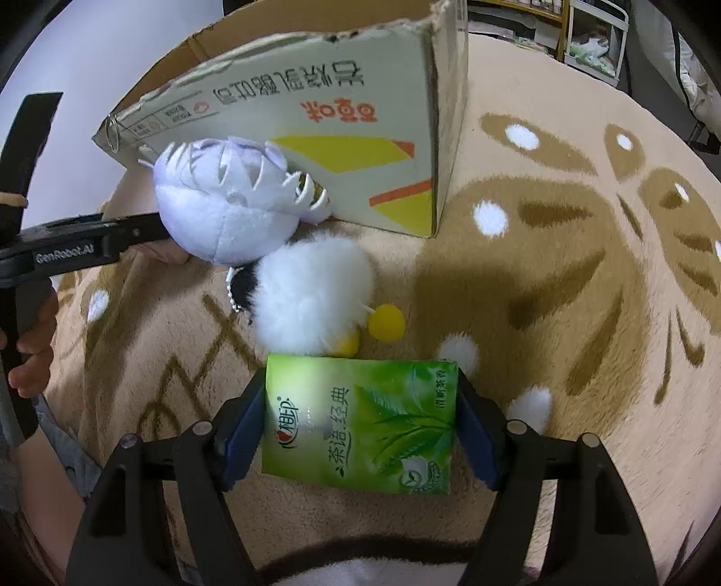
In this image, the depth of the white fluffy plush at (311, 293) is roughly 0.102 m.
In this image, the depth of the spot at (229, 78) is roughly 0.061 m.
In this image, the depth of the green tissue pack at (361, 424) is roughly 0.088 m.
In this image, the depth of the doll at (230, 203) is roughly 0.079 m.
In this image, the depth of the spot at (584, 281) is roughly 0.112 m.
